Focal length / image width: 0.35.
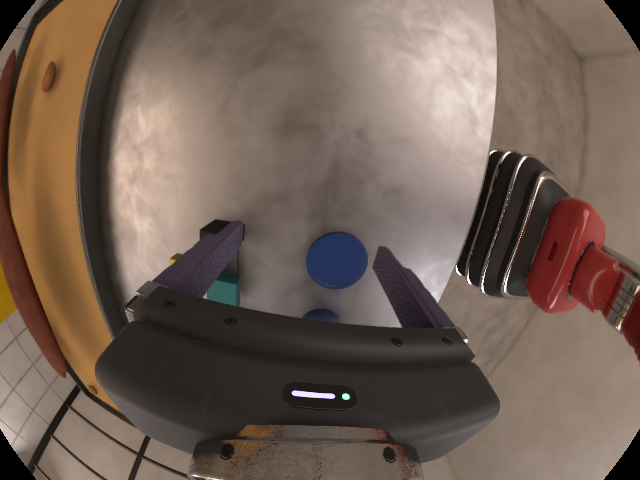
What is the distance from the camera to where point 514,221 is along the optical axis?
47.7 cm

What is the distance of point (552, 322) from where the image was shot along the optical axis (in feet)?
3.868

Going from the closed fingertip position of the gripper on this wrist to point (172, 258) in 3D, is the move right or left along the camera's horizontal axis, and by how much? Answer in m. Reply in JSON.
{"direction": "left", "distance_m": 0.132}

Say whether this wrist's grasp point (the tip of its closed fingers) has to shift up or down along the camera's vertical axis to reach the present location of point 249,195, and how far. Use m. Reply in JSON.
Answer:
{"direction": "up", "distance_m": 0.068}

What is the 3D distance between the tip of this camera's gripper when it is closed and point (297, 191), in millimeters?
122

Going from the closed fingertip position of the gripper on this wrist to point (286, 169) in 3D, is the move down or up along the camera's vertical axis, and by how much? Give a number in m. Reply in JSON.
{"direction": "up", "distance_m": 0.101}

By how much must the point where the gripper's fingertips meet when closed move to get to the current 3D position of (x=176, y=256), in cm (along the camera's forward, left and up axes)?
(-2.2, 13.0, -1.1)

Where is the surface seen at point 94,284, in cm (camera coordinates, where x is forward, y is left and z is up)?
(29.6, 47.9, -9.5)

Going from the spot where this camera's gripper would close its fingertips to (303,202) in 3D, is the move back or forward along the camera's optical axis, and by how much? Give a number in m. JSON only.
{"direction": "forward", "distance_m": 0.102}

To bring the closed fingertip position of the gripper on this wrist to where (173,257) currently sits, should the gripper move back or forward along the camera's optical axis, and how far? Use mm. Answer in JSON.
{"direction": "back", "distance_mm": 25}

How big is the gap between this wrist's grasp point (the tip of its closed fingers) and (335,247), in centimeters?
12.3

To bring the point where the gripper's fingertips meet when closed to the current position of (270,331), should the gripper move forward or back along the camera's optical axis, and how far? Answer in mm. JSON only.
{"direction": "back", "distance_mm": 141}

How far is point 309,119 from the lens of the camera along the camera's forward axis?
270 millimetres

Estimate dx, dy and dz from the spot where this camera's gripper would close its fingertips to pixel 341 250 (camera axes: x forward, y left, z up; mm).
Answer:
(121, -41, -10)

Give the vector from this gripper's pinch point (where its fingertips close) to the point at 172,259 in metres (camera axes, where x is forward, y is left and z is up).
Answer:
(-0.027, 0.131, -0.014)

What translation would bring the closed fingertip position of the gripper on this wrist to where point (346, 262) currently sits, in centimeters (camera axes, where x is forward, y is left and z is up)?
(12.8, -4.9, -2.9)

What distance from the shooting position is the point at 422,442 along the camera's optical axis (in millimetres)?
38
